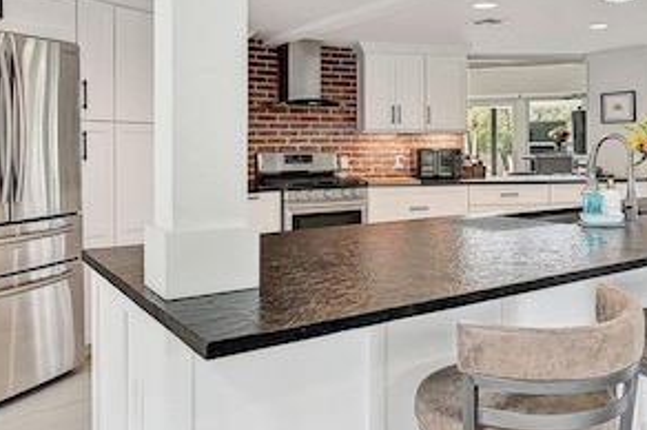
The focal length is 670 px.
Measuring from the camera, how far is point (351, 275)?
178 centimetres

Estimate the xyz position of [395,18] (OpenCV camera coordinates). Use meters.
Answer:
(0.55, -1.48, 4.88)

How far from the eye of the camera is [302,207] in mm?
5560

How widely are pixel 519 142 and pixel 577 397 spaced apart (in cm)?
686

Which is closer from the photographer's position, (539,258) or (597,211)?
(539,258)

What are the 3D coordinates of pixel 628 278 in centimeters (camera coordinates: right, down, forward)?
(112, 23, 238)

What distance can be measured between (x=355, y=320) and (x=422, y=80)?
5.13m

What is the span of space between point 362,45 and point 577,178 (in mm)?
2472

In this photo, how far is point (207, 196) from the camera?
1.54 meters

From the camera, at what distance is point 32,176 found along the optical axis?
3.52 m

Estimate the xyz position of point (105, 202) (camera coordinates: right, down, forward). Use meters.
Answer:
(-1.27, -0.09, 4.13)

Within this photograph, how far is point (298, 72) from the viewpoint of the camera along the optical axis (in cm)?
566

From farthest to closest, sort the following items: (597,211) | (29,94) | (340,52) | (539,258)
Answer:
(340,52)
(29,94)
(597,211)
(539,258)

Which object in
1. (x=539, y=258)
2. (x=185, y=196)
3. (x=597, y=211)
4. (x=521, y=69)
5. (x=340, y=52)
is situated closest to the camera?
(x=185, y=196)

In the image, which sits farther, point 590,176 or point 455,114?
point 455,114

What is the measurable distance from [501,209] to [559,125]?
2.21m

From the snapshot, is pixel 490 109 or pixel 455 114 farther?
pixel 490 109

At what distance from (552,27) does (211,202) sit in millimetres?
4536

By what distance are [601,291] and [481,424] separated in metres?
0.51

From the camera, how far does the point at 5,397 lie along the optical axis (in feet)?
11.4

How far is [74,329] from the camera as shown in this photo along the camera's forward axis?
387cm

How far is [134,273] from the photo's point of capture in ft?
5.88

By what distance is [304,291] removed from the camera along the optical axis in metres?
1.62
